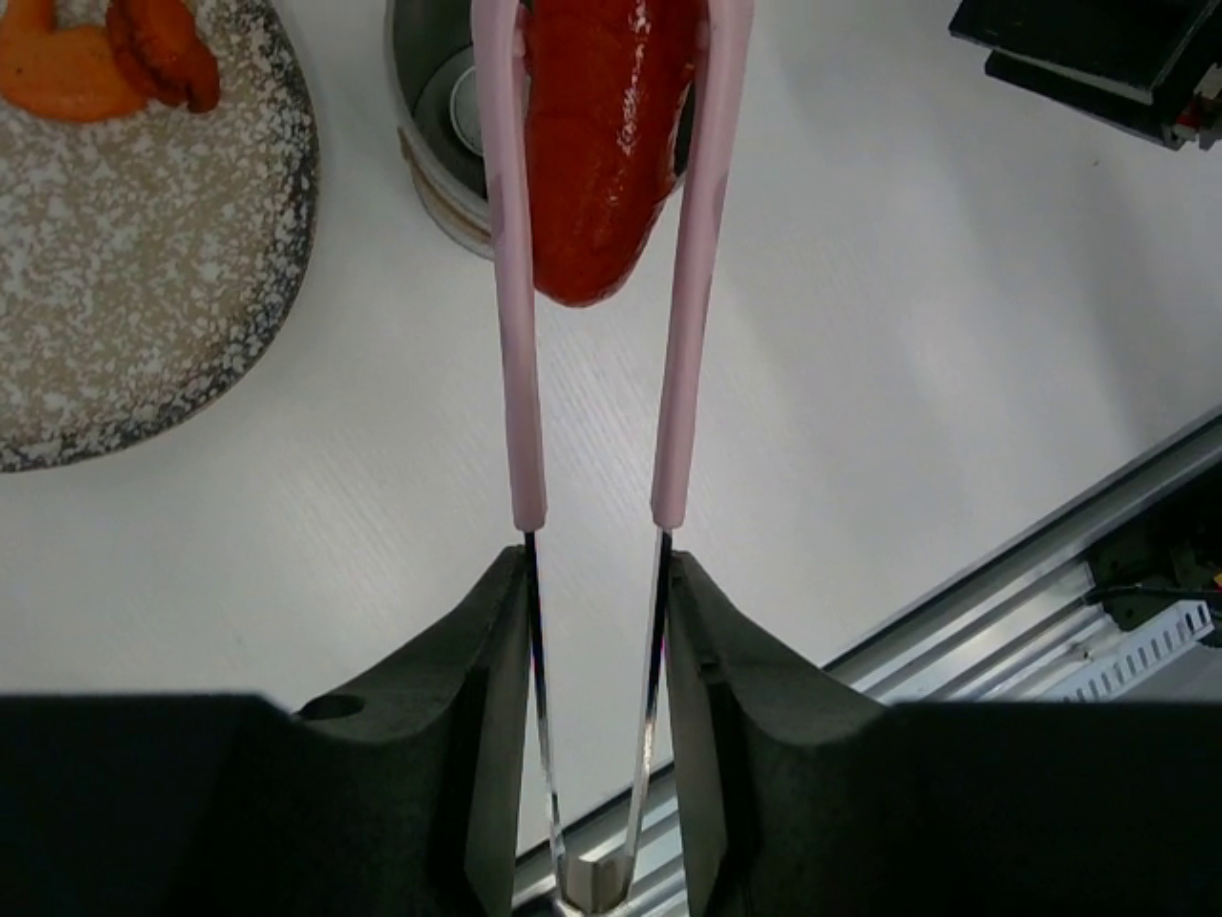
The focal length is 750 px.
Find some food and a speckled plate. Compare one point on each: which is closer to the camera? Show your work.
Food: at (613, 62), depth ≈ 10.7 cm
Speckled plate: at (159, 228), depth ≈ 33.1 cm
Compare the depths: 10.7 < 33.1
Closer: food
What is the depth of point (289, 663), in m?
0.390
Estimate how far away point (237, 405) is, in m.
0.359
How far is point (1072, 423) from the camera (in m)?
0.468
